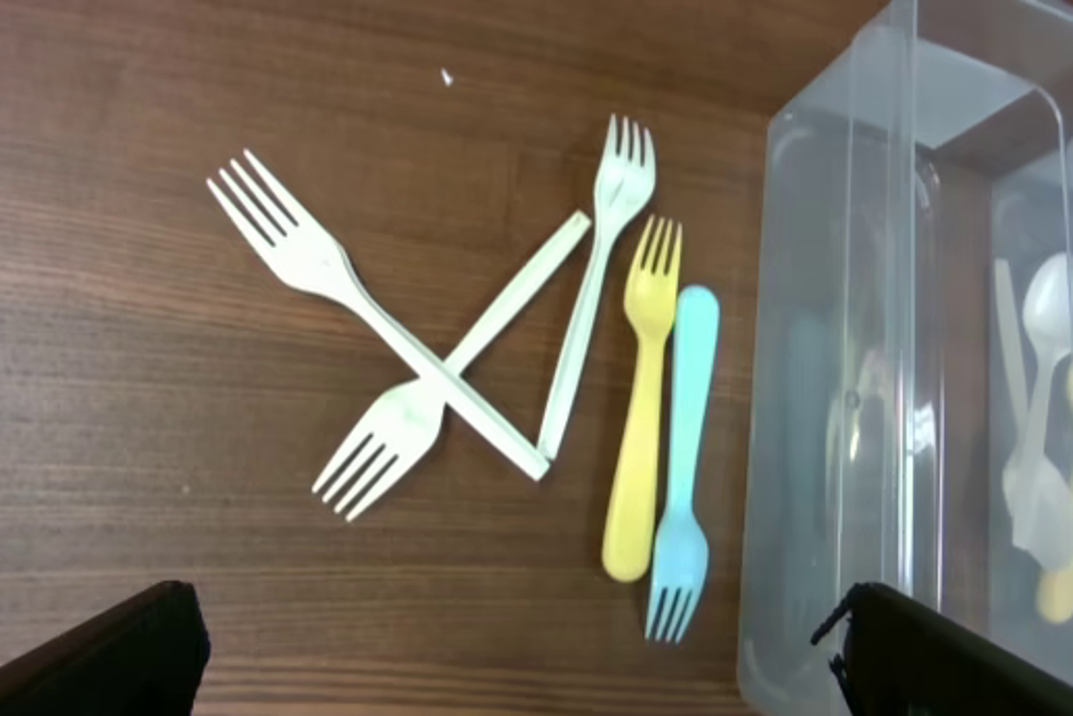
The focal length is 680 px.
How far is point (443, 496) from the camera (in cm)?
27.0
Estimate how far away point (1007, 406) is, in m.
0.359
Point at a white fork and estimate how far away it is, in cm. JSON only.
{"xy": [292, 242], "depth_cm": 26.6}
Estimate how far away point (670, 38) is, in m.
0.342
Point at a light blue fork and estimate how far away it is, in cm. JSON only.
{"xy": [681, 560], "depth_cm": 28.5}
